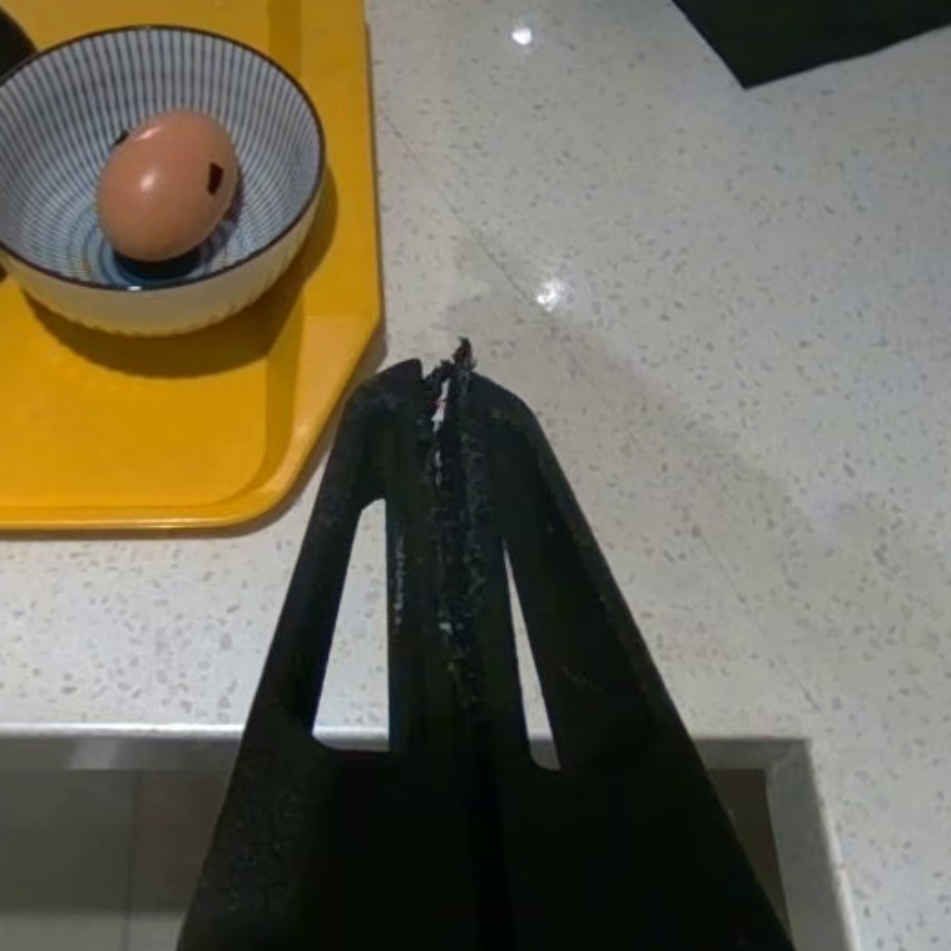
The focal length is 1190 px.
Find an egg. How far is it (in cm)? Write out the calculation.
Pixel: (172, 172)
Edges: (102, 227), (232, 146)
Span in the image = sqrt((232 - 102)^2 + (227 - 146)^2) = 153 px
Real span: about 5.0 cm
Depth = focal length * real span / span in the image = 1190 * 5.0 / 153 = 38.9 cm
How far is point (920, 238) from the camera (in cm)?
43.1
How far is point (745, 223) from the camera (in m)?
0.430
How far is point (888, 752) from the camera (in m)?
0.334
